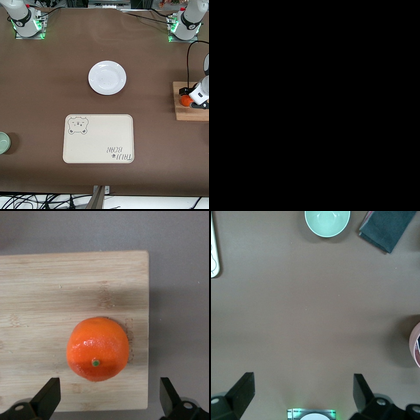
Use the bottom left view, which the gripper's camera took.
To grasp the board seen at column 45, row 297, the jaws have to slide left.
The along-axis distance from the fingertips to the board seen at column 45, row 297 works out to 6 centimetres.
